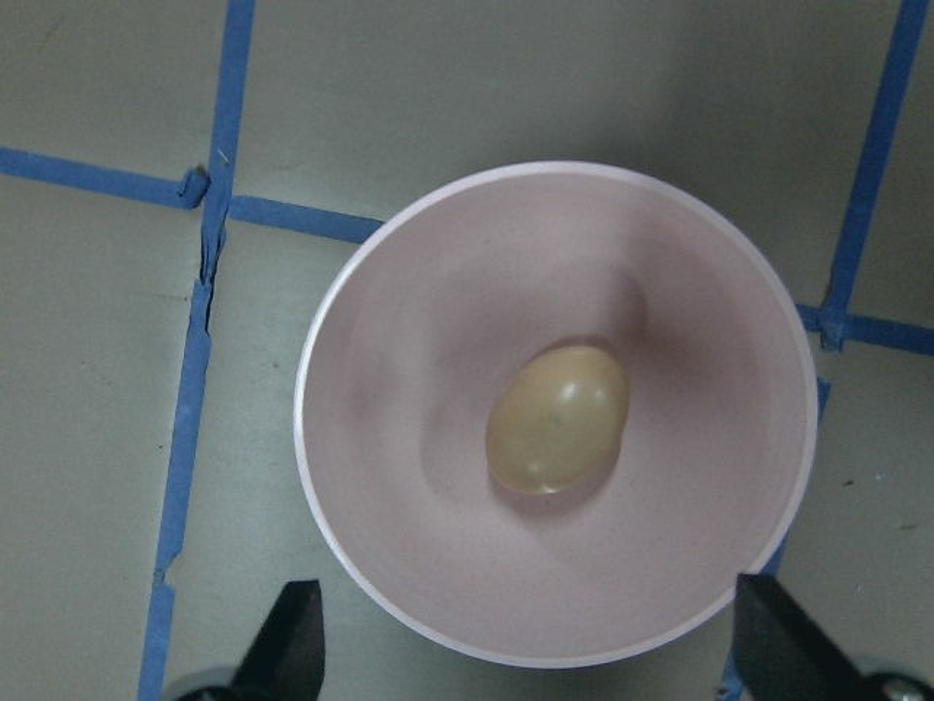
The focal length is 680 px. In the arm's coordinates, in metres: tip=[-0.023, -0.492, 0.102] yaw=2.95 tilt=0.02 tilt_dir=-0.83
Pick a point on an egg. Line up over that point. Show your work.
Egg: at (556, 422)
Going straight down, the gripper lands at: (511, 497)
Gap right in the picture ~ 0.015 m
Gap up in the picture ~ 0.028 m
Picture right, in the arm's axes = (cos(yaw), sin(yaw)) = (cos(2.95), sin(2.95)) = (-0.982, 0.190)
Picture up, in the arm's axes = (-sin(yaw), cos(yaw)) = (-0.190, -0.982)
Move = gap right * picture right + gap up * picture up = 0.015 * (-0.982, 0.190) + 0.028 * (-0.190, -0.982) = (-0.020, -0.025) m
Target = tip + move = (-0.023, -0.492) + (-0.020, -0.025) = (-0.043, -0.517) m
Length of the move = sqrt((-0.020)**2 + (-0.025)**2) = 0.032 m
Lined up to begin with (within 0.02 m)? 0.032 >= 0.02, so no
